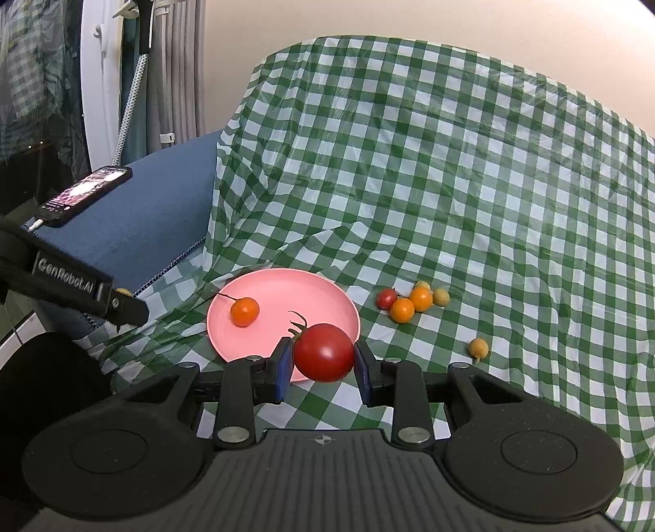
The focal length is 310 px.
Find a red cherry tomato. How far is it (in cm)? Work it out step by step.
Location: (324, 351)
Opposite edges: (323, 323), (323, 382)
Size in the image = 382 - 323 = 59 px
Real size ≈ 2.7 cm
Distance from the camera = focal length * real size / size in the image = 310 * 2.7 / 59 = 14.2 cm
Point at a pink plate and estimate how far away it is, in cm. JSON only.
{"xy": [281, 290], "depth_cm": 45.3}
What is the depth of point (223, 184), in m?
0.50
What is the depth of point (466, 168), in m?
0.58
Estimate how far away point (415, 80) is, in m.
0.57
